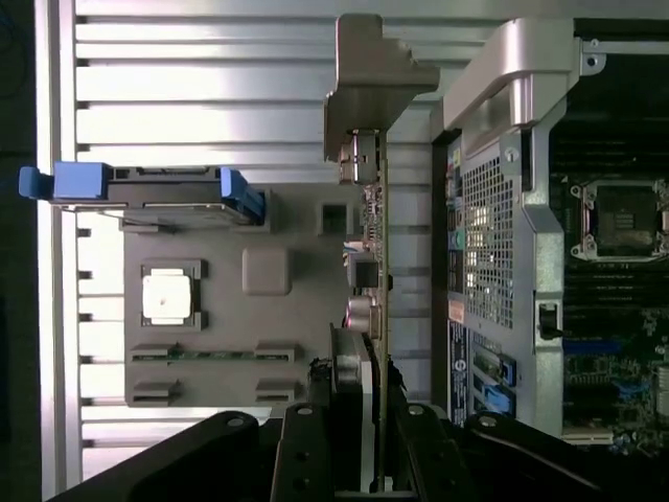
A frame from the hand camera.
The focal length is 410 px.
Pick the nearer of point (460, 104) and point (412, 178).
point (460, 104)
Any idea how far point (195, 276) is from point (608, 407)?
about 0.400m
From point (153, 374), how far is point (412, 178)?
about 0.304m
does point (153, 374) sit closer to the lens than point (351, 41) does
nope
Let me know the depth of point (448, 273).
about 0.372m
